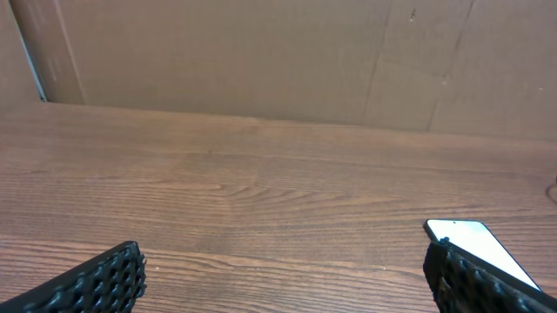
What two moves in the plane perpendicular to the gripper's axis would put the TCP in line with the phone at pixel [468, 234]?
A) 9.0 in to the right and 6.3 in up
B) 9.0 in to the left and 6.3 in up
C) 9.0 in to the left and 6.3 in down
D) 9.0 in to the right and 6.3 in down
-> D) 9.0 in to the right and 6.3 in down
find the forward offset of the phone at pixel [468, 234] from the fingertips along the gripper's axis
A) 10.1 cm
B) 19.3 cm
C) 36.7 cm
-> B) 19.3 cm
